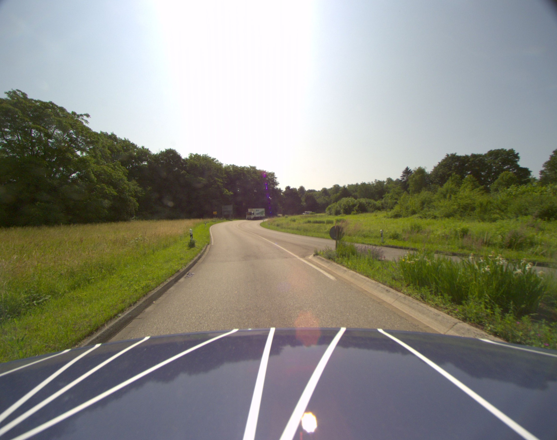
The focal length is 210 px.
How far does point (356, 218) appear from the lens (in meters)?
36.3

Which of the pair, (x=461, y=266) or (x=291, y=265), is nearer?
(x=461, y=266)

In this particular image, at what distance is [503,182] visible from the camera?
5309 cm

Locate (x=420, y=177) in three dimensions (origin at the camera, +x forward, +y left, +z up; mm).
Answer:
(76426, -50559, 15197)

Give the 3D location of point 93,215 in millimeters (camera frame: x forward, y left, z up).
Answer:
(30932, 28191, 637)

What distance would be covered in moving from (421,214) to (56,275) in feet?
102

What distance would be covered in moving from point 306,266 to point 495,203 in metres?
24.2

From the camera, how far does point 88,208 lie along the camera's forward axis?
99.6 ft

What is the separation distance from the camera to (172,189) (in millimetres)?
60805

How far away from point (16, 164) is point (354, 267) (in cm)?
4098

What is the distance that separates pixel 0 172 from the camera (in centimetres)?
2427

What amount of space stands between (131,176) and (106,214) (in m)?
25.4

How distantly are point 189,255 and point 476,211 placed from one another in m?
23.8

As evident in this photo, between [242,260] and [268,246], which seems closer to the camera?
[242,260]

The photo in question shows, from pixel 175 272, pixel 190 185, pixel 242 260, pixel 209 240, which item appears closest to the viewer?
pixel 175 272

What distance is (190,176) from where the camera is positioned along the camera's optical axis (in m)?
63.0

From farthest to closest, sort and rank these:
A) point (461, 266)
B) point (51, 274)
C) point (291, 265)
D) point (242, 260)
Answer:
point (242, 260) > point (291, 265) > point (51, 274) > point (461, 266)

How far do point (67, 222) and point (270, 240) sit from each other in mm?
31663

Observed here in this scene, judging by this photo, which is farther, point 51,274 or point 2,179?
point 2,179

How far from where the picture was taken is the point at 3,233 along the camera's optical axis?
16414mm

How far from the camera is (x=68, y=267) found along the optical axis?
4981mm

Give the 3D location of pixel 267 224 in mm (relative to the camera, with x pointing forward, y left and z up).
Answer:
(43129, 2512, -923)

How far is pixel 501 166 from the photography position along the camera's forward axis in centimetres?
6977
